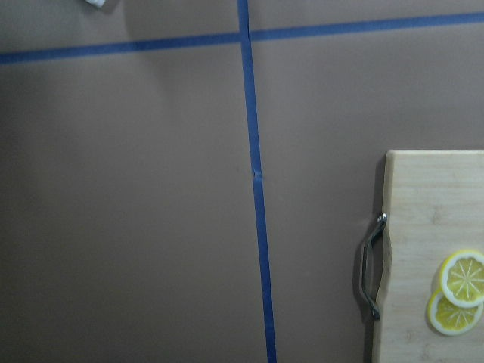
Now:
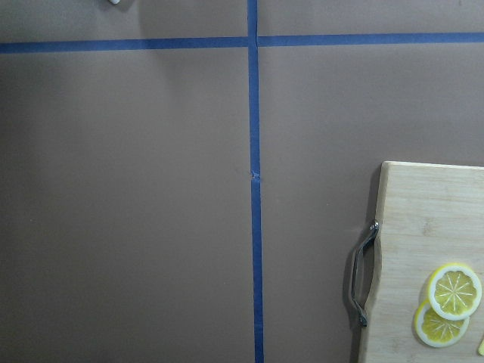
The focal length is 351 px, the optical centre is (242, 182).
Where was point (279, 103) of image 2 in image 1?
[276, 98]
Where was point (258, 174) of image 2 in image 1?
[259, 172]
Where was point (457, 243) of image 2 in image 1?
[467, 229]
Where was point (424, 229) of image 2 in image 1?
[433, 218]
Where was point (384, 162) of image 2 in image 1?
[388, 152]
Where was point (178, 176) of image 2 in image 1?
[177, 181]
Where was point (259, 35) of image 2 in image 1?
[251, 29]
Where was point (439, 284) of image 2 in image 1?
[451, 272]
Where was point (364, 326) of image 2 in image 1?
[377, 319]
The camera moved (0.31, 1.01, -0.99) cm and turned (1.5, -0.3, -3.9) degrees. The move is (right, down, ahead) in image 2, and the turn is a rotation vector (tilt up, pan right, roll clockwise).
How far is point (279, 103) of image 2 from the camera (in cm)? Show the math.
In image 1: (276, 98)
Lens distortion: small
With the camera's turn undone = (276, 98) rotated by (-1.5, 0.3, 3.9) degrees = (283, 110)
Parallax in y = 110 - 103 = 7 px, too small to triangulate
Estimated depth ≈ 35.6 cm
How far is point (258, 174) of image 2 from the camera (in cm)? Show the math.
In image 1: (259, 172)
Lens distortion: small
With the camera's turn undone = (259, 172) rotated by (-1.5, 0.3, 3.9) degrees = (261, 182)
Parallax in y = 182 - 174 = 8 px, too small to triangulate
Estimated depth ≈ 36.5 cm
